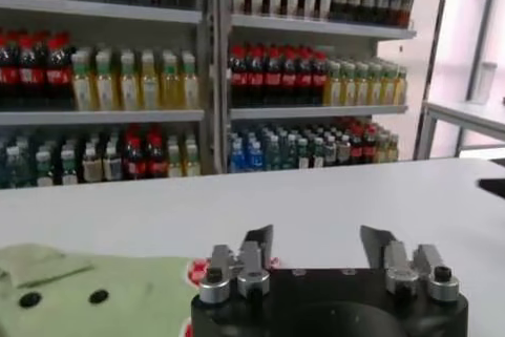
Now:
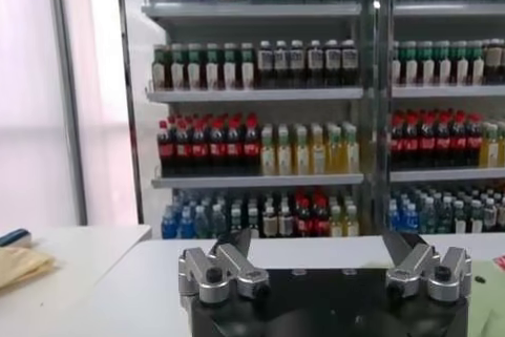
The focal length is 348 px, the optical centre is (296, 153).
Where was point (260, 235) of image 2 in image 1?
[80, 181]
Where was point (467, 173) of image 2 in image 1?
[312, 111]
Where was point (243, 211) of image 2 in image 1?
[53, 154]
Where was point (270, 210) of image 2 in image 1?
[91, 152]
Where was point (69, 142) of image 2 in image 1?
out of view
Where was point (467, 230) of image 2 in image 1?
[310, 166]
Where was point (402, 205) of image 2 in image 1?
[248, 143]
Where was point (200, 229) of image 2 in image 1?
out of view
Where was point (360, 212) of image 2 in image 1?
[199, 151]
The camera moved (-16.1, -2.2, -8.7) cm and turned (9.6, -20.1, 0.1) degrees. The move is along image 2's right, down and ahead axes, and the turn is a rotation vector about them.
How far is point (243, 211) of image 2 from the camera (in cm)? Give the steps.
Same point in image 1: (53, 154)
Lens distortion: small
With the camera's turn undone = (53, 154) rotated by (-9.6, 20.1, -0.1) degrees = (202, 209)
Parallax in x = 202 - 243 = -41 px
Pixels from centre = 202 - 296 = -94 px
Depth = (focal length · move right - pixels from centre · move ahead) / parallax = (348 · (-16.1) - (-94) · (-8.7)) / (-41) = (-5602.8 - 817.8) / (-41) = -6420.6 / (-41) = 156.6 cm
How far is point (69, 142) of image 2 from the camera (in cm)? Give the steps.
Same point in image 1: out of view, so can't triangulate
Depth ≈ 205.4 cm
